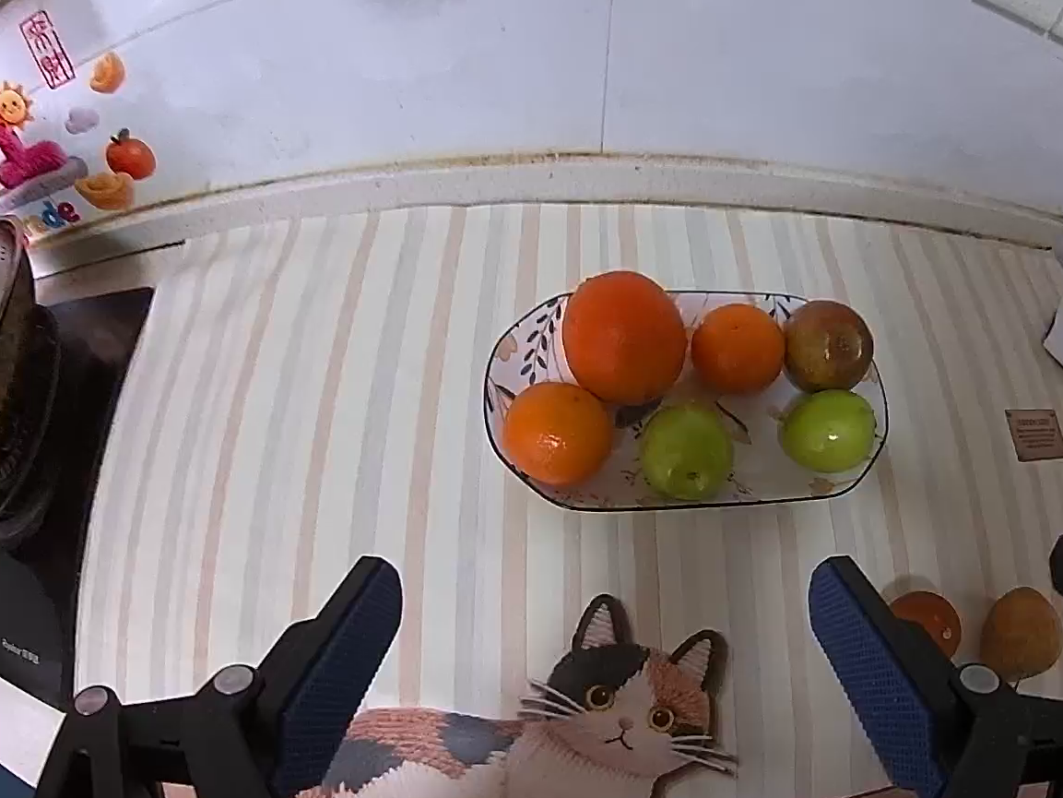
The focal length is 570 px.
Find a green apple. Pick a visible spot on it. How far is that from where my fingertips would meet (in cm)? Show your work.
Where the fingertips would meet: at (600, 550), depth ≈ 13.1 cm
Green apple: at (682, 445), depth ≈ 31.7 cm
Ahead = object depth − fingertip depth = 31.7 − 13.1 = 18.6 cm
Right of the fingertips ≈ 4.6 cm
Down from the fingertips ≈ -1.1 cm
Total distance = √(ahead² + right² + down²) = √(18.6² + 4.6² + (-1.1)²) = 19.2 cm
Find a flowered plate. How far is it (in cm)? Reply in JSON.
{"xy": [529, 353], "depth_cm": 38.9}
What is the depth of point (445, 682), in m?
0.305
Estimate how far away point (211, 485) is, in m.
0.348
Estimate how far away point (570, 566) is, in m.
0.342
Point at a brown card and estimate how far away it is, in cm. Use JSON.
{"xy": [1036, 432], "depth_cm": 39.9}
